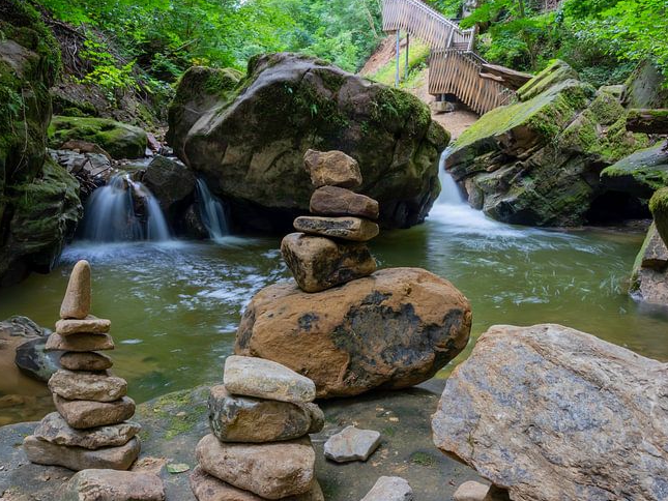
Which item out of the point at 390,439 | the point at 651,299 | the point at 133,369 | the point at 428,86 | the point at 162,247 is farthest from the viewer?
the point at 428,86

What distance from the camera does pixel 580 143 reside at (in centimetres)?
1335

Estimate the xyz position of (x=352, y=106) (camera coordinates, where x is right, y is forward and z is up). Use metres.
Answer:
(0.40, 10.78, 3.02)

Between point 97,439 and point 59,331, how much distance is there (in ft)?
2.52

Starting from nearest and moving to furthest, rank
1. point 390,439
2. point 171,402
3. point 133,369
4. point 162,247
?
point 390,439
point 171,402
point 133,369
point 162,247

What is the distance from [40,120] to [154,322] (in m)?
4.44

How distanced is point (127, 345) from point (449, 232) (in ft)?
30.9

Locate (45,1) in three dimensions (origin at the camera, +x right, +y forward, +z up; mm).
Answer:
(-5163, 9445, 4458)

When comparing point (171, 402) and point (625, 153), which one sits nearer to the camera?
point (171, 402)

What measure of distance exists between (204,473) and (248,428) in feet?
1.30

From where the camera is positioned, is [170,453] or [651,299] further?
[651,299]

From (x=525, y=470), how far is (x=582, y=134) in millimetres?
13501

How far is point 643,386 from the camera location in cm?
180

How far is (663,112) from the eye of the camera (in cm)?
924

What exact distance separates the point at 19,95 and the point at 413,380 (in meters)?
7.49

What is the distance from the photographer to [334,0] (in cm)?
3696

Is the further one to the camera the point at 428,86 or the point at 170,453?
the point at 428,86

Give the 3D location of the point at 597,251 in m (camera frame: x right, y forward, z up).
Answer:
(5.78, 11.11, -0.01)

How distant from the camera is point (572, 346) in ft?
6.65

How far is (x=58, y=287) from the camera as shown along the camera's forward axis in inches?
335

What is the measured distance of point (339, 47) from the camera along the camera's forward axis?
3445 centimetres

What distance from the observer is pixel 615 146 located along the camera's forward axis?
13.1m

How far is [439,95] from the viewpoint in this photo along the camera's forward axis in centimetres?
2365
